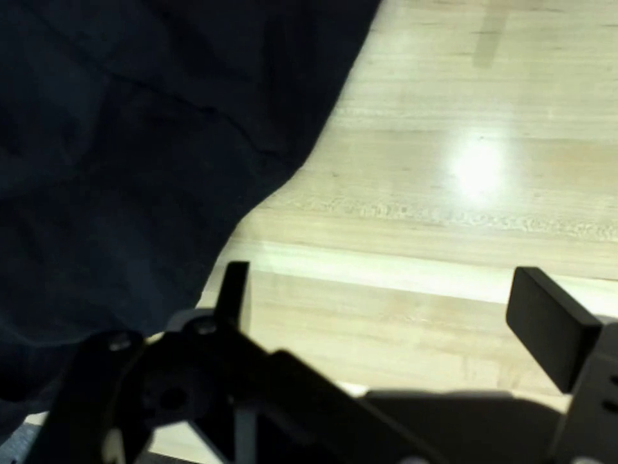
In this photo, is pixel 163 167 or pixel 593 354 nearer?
pixel 593 354

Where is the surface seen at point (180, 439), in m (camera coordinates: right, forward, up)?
(-0.135, 0.492, -0.217)

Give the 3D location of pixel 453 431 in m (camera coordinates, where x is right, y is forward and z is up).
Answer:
(0.026, 0.086, -0.036)

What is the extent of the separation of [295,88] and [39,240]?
0.151 meters

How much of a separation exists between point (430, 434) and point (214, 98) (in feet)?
0.555

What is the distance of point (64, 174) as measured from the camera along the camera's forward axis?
0.222 m

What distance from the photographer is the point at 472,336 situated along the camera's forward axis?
29.7 cm

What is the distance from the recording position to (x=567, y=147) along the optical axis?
211mm

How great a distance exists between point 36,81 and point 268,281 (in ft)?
0.556

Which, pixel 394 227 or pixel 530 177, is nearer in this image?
pixel 530 177

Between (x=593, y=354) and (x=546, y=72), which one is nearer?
(x=593, y=354)

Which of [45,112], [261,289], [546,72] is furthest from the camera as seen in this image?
[261,289]

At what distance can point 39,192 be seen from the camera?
227 millimetres

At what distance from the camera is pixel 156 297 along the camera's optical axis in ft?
0.872

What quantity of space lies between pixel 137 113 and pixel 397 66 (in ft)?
0.392

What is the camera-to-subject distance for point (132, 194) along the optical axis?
0.775ft

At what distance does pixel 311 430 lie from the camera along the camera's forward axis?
0.253ft

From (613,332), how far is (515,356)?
0.196 metres

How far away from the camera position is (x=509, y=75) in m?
0.197

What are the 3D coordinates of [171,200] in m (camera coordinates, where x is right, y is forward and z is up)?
(-0.071, 0.241, 0.016)

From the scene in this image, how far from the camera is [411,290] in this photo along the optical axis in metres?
0.284

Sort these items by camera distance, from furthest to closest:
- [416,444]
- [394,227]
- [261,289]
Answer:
1. [261,289]
2. [394,227]
3. [416,444]

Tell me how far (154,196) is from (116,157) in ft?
0.085
